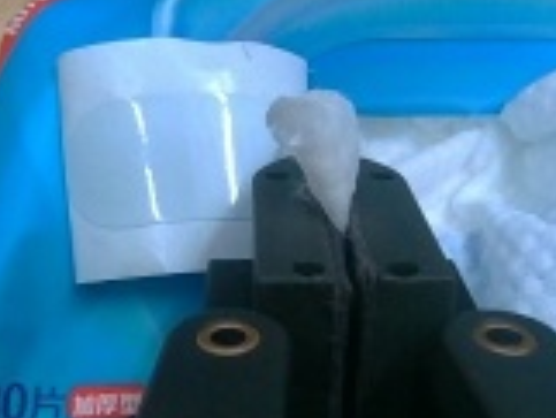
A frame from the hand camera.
In the actual world, the surface at (305, 243) is how far from the surface at (98, 392) (centimeters)? Use a full sentence. The distance separating the surface at (305, 243) and the surface at (98, 392) is roughly 4.7 centimetres.
Which has more distance from the camera: the surface at (305, 243) or the surface at (22, 36)? Use a full sentence. When the surface at (22, 36) and the surface at (305, 243) are compared by camera distance, the farther is the surface at (22, 36).
Estimate depth: the surface at (226, 215). [centimeters] Use a full sentence. The z-distance from the camera to the surface at (226, 215) is 9.7 centimetres.
Compared with the surface at (198, 84), is the surface at (319, 205) farther from the camera? no
Please report the distance between the lens and the surface at (74, 136). [centimeters] Use a full sentence. In this image, the depth of the surface at (74, 136) is roughly 11.7 centimetres.
